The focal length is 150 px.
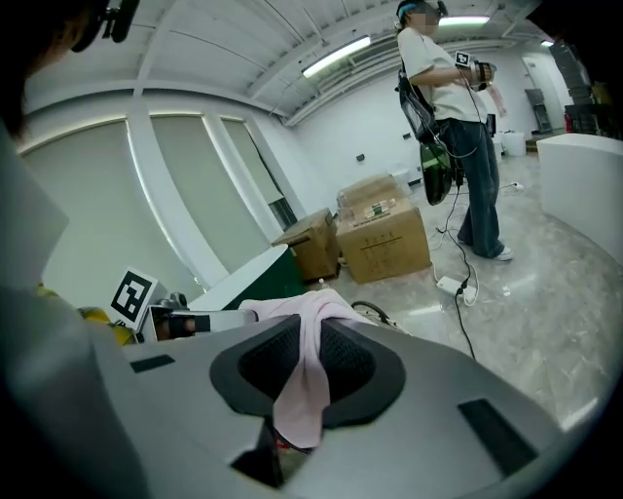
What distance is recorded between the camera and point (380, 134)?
2.509 m

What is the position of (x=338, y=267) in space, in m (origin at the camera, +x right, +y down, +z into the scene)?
(0.234, 0.221, 1.389)

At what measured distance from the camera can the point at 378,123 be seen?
2411 millimetres

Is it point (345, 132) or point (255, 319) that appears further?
point (345, 132)

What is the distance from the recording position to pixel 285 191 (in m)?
2.375

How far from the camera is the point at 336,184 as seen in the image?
3338mm

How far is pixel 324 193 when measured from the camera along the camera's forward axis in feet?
11.011

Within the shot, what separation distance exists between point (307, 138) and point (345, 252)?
3281 mm

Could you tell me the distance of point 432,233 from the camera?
1.129 metres

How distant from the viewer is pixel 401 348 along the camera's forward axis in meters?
0.057

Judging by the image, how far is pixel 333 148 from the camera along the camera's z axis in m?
2.976

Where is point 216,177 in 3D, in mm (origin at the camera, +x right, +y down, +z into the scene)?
(-1106, -757, 1417)

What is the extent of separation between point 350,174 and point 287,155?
58.24 inches

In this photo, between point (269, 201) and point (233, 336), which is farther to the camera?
point (269, 201)

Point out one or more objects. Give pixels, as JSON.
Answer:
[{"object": "cloth", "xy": [303, 385]}]

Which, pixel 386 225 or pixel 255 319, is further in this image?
pixel 386 225

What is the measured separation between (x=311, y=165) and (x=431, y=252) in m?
3.188

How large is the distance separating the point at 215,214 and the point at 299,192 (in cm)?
147.7
